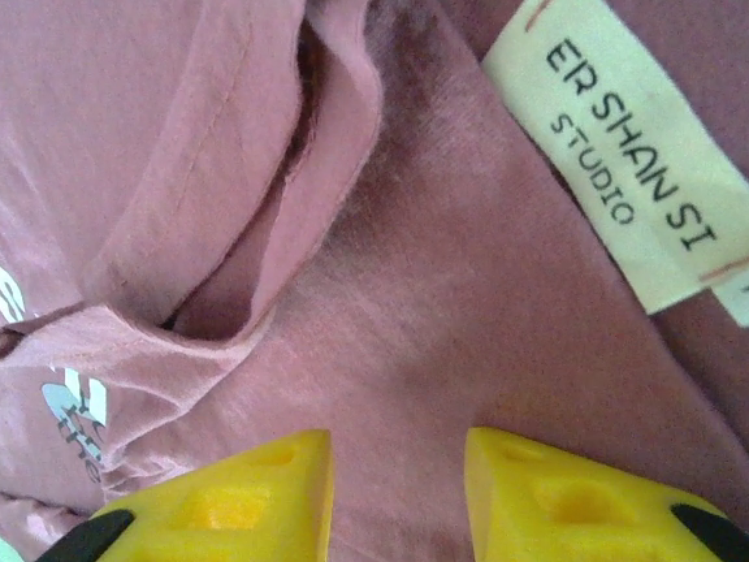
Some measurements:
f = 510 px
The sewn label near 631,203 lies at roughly 6 cm from the camera.
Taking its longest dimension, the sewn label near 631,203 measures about 4 cm.
